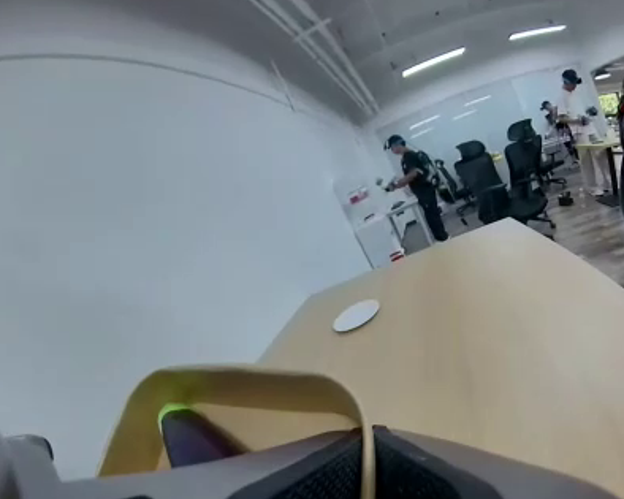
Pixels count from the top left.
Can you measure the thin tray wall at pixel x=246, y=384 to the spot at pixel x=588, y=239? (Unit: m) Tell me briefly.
Roughly 2.56 meters in a straight line.

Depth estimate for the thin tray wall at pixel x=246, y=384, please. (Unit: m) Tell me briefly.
Close to 0.12 meters.

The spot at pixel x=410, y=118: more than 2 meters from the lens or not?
Yep.

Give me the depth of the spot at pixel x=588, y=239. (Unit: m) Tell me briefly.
Estimated at 1.21 meters.

